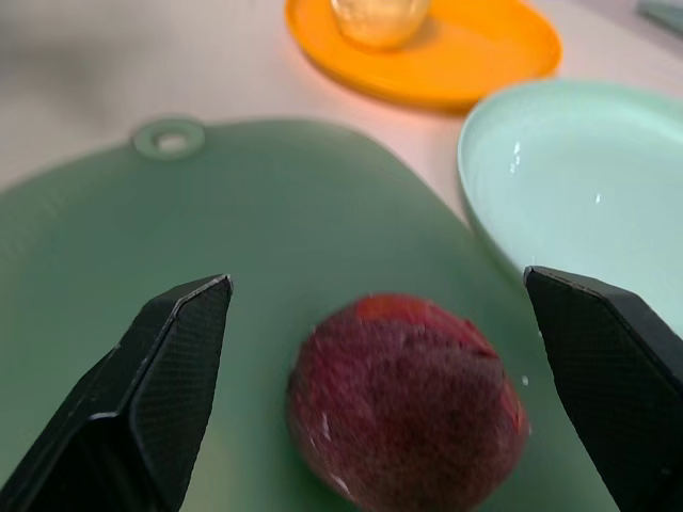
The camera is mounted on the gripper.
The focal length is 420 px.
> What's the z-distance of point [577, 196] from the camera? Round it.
9 inches
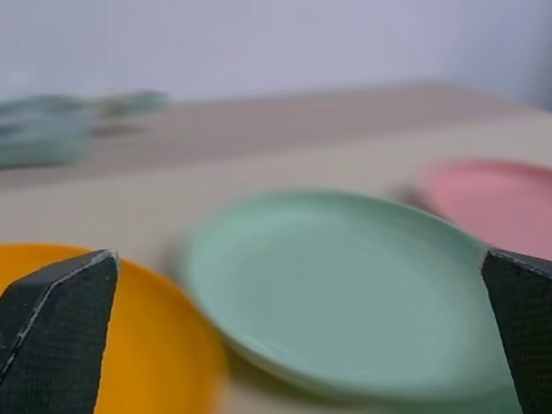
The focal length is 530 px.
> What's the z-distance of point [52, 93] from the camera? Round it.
22 inches
